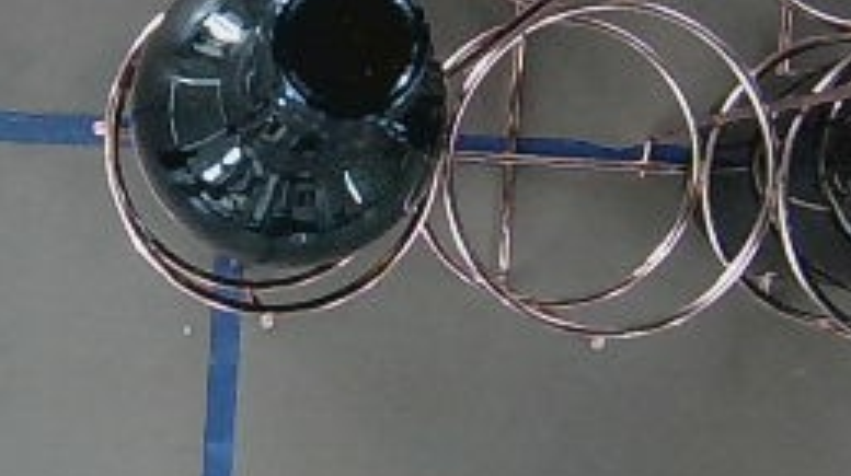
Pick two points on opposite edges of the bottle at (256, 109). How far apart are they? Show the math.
Actual size ~ 7.0 cm
Endpoints: (133, 109), (445, 109)
Size in the image = 445 - 133 = 312 px
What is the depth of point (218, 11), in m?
0.331
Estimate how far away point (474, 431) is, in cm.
50.6
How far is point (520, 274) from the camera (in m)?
0.504
